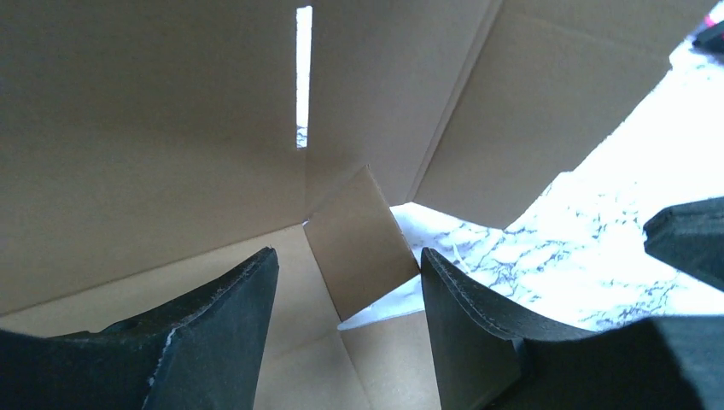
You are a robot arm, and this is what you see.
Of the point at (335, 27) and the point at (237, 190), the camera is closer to the point at (335, 27).
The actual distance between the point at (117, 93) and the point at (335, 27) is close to six centimetres.
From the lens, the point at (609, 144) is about thirty centimetres away.
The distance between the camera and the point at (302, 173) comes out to sixteen centimetres.
